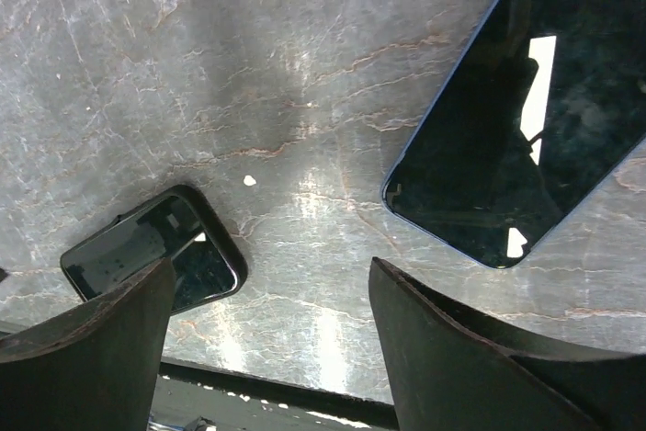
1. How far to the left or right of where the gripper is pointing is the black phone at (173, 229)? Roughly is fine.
60 millimeters to the left.
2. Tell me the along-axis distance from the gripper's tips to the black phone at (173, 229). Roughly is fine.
69 millimeters.
